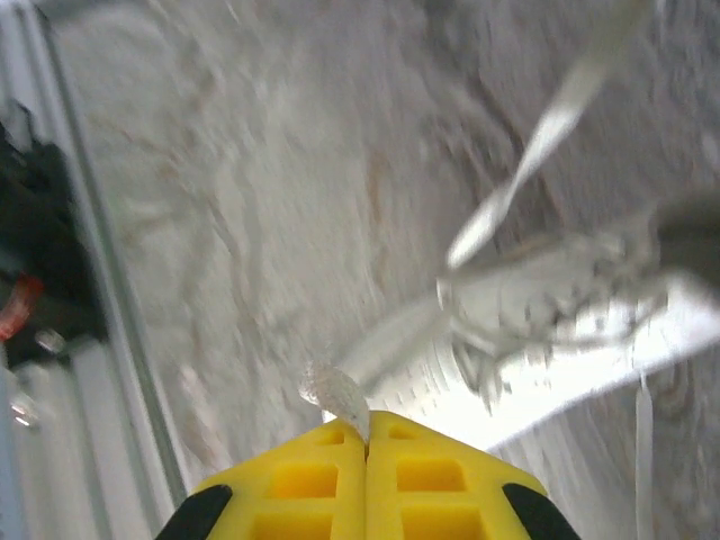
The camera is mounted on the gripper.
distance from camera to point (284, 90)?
15.6 inches
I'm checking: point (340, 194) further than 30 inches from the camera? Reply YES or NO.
NO
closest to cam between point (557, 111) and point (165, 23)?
point (557, 111)
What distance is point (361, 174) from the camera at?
14.0 inches
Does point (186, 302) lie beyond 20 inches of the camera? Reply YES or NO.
NO
